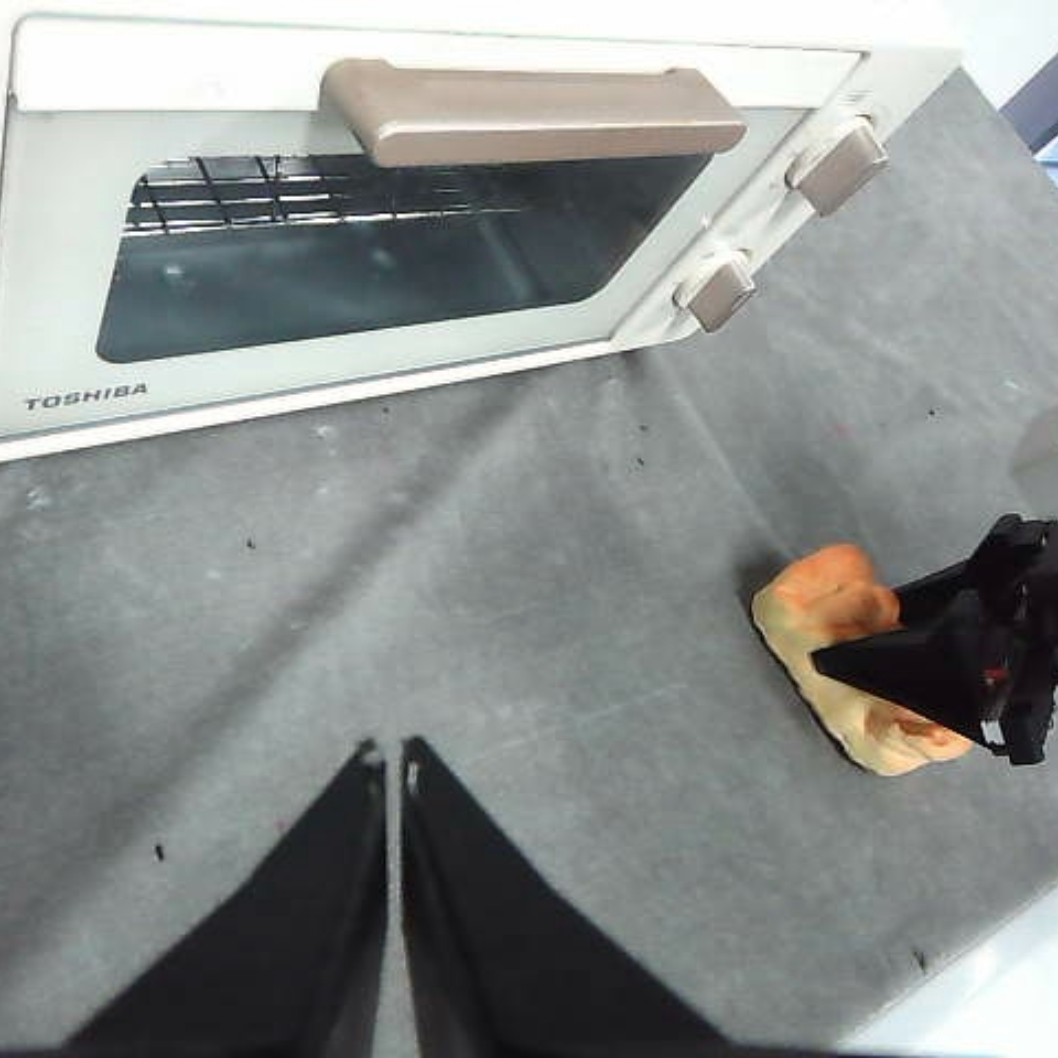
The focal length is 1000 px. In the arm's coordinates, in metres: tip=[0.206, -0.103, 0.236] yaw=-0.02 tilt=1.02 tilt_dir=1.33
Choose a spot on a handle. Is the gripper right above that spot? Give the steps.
Handle: pixel (411, 115)
Going straight down, the gripper lands at: (150, 1019)
Error right in the image ≈ 0.008 m
Error up in the image ≈ 0.164 m
Image right, in the arm's axes = (cos(yaw), sin(yaw)) = (cos(-0.02), sin(-0.02)) = (1.000, -0.020)
Image up, in the arm's axes = (-sin(yaw), cos(yaw)) = (0.020, 1.000)
Move = error right * image right + error up * image up = 0.008 * (1.000, -0.020) + 0.164 * (0.020, 1.000) = (0.011, 0.164) m
Goal = tip + move = (0.206, -0.103) + (0.011, 0.164) = (0.217, 0.061) m
Length of the move = sqrt(0.011^2 + 0.164^2) = 0.164 m
Lined up (within 0.02 m)? 0.164 >= 0.02, so no
